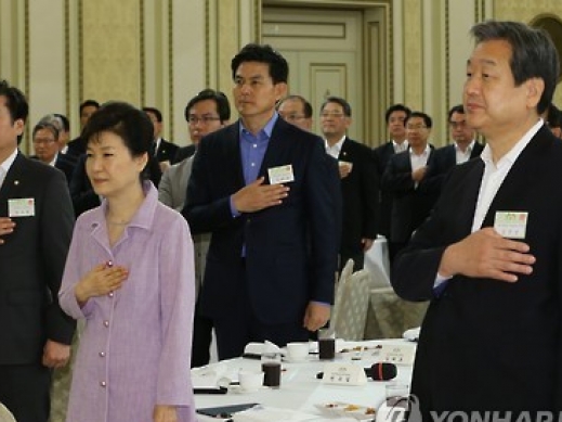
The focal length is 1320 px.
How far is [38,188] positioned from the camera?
4.48 m

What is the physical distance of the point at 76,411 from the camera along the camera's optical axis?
328cm

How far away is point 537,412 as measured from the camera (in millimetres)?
2507

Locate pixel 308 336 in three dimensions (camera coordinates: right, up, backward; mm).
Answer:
(101, -471, -4946)

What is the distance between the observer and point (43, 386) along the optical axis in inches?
179

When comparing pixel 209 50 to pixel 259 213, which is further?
pixel 209 50

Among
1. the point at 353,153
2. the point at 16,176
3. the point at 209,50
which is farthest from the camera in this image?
the point at 209,50

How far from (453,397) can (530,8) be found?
35.3 ft

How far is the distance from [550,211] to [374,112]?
9.91 meters

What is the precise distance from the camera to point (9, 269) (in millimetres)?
4404

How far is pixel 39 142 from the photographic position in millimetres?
9199

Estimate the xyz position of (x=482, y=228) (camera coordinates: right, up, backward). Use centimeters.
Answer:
(39, -3, -257)

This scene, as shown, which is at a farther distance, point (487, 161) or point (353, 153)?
point (353, 153)

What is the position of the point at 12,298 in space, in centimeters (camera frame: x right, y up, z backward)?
(-90, -29, -440)

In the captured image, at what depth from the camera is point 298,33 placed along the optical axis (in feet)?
39.8

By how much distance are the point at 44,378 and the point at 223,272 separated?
2.45ft

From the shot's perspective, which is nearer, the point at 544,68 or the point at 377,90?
the point at 544,68

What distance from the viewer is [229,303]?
4780mm

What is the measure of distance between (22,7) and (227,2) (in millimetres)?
1817

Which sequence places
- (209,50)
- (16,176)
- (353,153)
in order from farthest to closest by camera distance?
(209,50) > (353,153) > (16,176)

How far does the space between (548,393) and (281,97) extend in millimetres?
2587

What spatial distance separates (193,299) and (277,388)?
2.20ft

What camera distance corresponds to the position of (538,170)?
254cm
